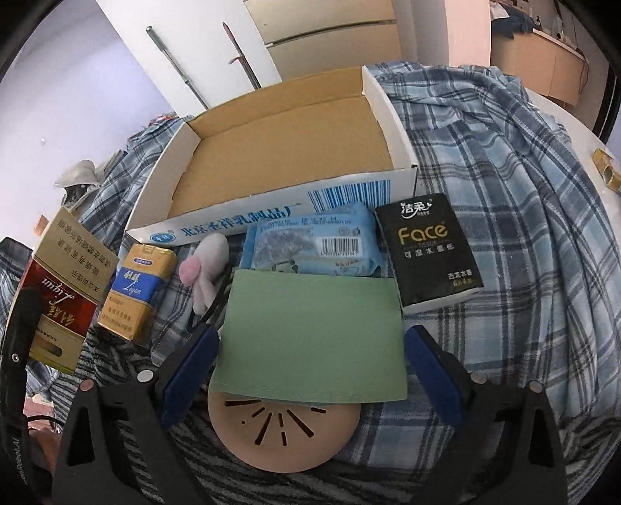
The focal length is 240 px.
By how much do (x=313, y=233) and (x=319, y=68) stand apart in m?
0.96

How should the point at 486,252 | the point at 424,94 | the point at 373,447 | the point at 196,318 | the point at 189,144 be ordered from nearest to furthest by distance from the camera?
the point at 373,447, the point at 486,252, the point at 196,318, the point at 424,94, the point at 189,144

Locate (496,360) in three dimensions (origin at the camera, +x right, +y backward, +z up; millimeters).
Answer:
(104, -92, -56)

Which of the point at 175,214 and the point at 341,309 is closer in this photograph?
the point at 341,309

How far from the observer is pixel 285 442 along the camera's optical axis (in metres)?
0.09

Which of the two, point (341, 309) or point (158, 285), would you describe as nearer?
point (341, 309)

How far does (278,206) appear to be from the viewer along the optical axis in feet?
0.47

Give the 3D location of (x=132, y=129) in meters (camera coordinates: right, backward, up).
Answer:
(-2.188, -2.009, 1.600)

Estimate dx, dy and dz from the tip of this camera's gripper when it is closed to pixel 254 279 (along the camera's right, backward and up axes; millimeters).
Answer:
(-32, -1, 25)

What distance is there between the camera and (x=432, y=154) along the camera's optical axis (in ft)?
0.54

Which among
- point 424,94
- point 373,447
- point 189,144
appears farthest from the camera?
point 189,144

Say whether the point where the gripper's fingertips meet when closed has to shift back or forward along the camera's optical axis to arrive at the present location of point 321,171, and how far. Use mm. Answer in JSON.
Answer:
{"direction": "forward", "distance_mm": 54}

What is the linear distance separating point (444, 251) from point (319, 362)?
0.274 feet

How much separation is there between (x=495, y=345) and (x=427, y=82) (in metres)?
0.28

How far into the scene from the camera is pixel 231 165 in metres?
0.23

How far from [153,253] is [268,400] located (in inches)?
6.27

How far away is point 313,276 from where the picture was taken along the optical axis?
0.13 m

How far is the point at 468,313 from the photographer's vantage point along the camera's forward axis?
110 mm

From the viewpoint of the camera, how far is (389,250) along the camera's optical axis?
0.12 meters

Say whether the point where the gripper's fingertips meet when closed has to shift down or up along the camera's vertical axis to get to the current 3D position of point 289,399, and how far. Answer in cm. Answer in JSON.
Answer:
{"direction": "down", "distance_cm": 2.6}

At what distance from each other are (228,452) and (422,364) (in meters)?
0.11

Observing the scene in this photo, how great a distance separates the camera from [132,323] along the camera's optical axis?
5.57 inches

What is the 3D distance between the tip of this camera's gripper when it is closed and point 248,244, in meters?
0.06

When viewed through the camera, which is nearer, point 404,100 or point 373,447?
point 373,447

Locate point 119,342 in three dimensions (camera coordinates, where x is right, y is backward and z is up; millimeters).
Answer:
(-169, -152, -73)

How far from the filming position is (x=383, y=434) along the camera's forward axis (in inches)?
3.73

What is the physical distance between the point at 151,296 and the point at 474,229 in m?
0.24
